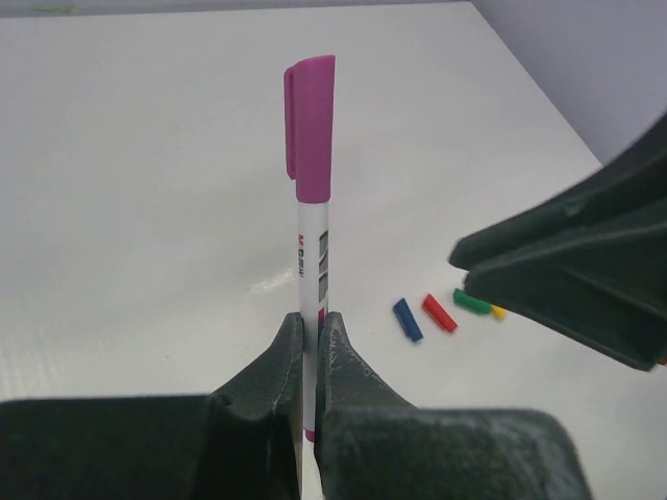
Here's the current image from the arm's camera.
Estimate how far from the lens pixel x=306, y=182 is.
About 11.9 cm.
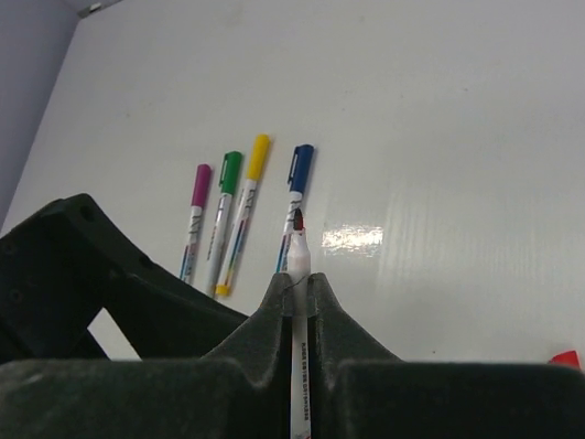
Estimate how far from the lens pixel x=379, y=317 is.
About 27.3 cm.
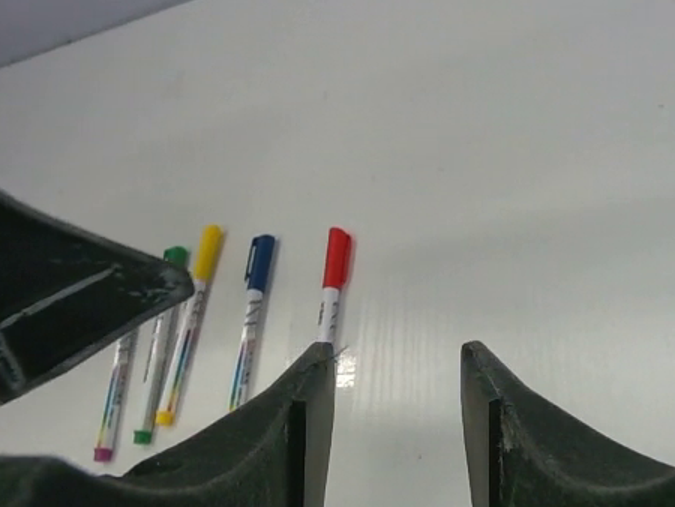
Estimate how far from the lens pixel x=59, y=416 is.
About 42.9 cm.
